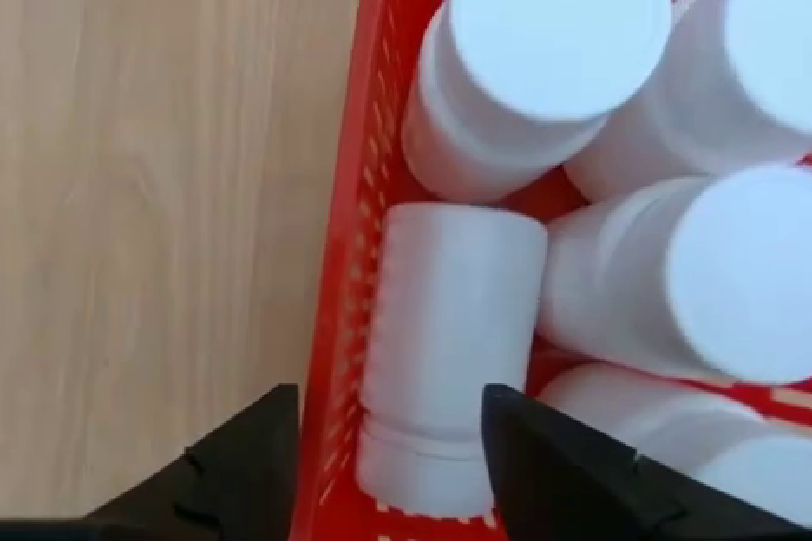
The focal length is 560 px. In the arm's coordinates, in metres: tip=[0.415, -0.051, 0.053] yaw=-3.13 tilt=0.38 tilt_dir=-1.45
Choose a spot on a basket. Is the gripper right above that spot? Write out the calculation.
Basket: at (340, 514)
Spot straight below the gripper: (383, 396)
Offset right in the picture: about -0.009 m
Offset up in the picture: about -0.028 m
Picture right, in the arm's axes = (cos(yaw), sin(yaw)) = (cos(-3.13), sin(-3.13)) = (-1.000, -0.012)
Picture up, in the arm's axes = (-sin(yaw), cos(yaw)) = (0.012, -1.000)
Move = offset right * picture right + offset up * picture up = -0.009 * (-1.000, -0.012) + (-0.028) * (0.012, -1.000) = (0.009, 0.028) m
Target = tip + move = (0.415, -0.051) + (0.009, 0.028) = (0.424, -0.023) m
Length of the move = sqrt(0.009^2 + 0.028^2) = 0.029 m
Lined up (within 0.02 m)? 0.029 >= 0.02, so no
